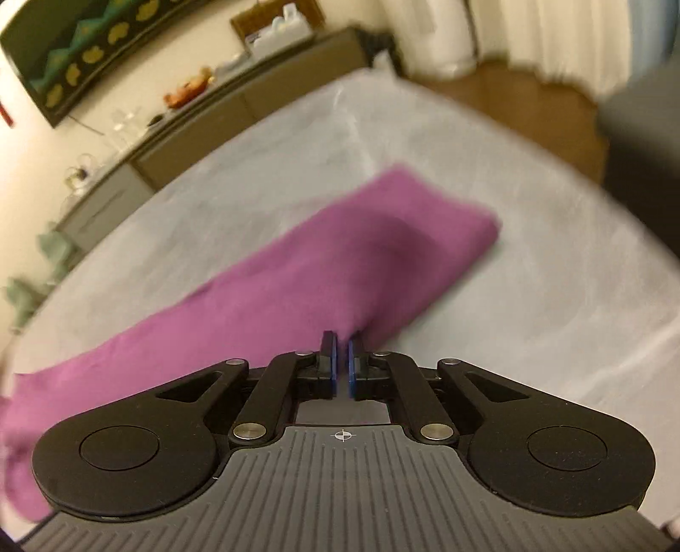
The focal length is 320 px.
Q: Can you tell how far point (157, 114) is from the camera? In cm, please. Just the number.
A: 128.0
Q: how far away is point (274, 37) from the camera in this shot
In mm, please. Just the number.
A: 1172
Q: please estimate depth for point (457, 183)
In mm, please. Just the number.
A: 296
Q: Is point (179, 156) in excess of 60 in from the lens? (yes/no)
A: No
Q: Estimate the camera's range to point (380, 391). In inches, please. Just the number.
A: 3.7
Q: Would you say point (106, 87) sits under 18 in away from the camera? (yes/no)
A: No
